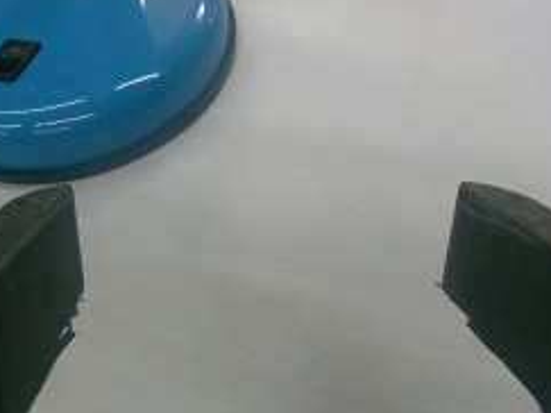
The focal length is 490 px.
### Please report the distance between the lens and the point at (384, 196).
About 6.7 inches from the camera.

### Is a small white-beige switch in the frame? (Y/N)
N

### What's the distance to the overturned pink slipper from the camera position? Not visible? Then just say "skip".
skip

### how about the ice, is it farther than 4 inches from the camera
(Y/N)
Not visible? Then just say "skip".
skip

